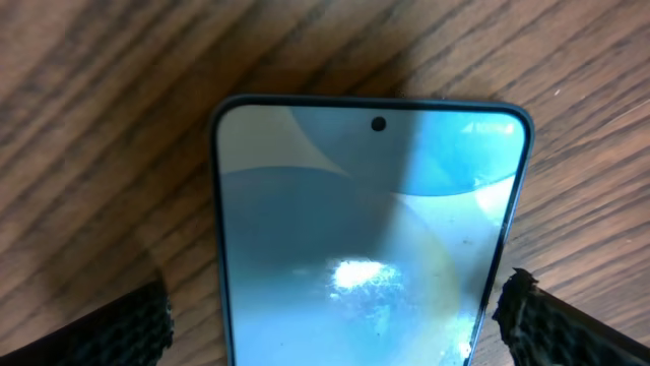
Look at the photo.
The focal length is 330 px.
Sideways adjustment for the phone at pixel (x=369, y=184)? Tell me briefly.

Approximately 1.2 cm right.

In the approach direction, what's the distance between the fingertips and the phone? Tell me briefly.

0.5 cm from the fingertips.

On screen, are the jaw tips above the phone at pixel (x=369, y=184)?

No.

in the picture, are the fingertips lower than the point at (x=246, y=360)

No.

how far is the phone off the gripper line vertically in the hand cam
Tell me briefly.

3.5 cm up in the wrist view.

